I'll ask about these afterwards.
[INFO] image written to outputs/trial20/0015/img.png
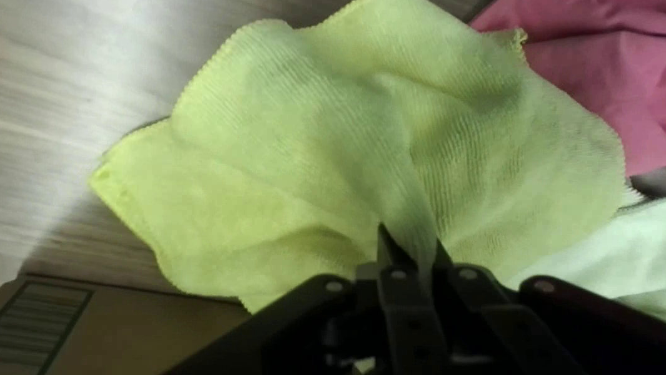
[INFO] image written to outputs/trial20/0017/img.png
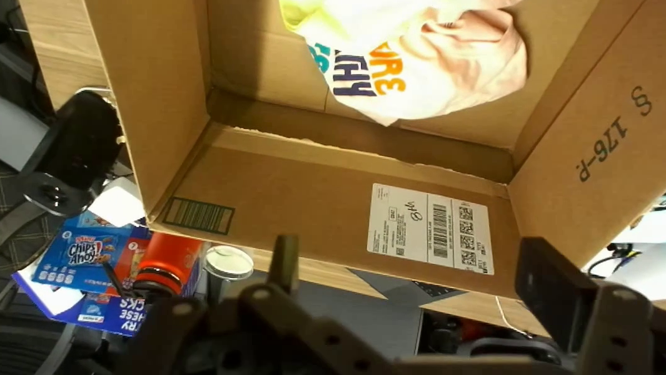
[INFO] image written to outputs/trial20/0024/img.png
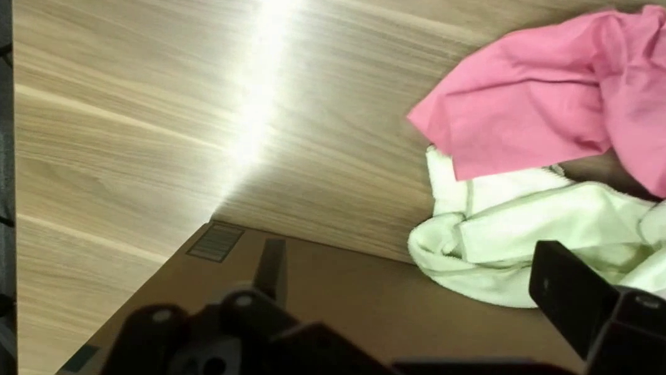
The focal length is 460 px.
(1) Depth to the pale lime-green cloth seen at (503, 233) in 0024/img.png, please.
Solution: roughly 46.5 centimetres
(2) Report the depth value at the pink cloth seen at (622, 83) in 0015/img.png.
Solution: roughly 24.7 centimetres
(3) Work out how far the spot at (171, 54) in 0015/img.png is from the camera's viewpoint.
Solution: roughly 24.0 centimetres
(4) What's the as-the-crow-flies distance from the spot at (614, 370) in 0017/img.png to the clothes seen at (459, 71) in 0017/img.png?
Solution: roughly 50.8 centimetres
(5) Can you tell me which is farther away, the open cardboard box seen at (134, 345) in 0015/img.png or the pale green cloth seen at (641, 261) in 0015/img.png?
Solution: the pale green cloth
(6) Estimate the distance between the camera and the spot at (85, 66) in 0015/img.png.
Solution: roughly 23.7 centimetres
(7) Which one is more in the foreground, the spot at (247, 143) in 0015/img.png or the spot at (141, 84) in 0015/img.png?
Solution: the spot at (247, 143) in 0015/img.png
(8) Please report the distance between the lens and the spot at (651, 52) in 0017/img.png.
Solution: roughly 41.6 centimetres
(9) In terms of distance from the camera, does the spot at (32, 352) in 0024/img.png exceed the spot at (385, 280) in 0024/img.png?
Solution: yes
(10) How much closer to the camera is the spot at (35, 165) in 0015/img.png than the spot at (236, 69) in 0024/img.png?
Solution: 22.0 centimetres
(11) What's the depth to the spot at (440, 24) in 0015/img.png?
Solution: roughly 18.9 centimetres
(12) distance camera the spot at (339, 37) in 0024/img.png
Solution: roughly 44.7 centimetres
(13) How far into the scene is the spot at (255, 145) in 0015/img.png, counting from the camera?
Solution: roughly 18.0 centimetres
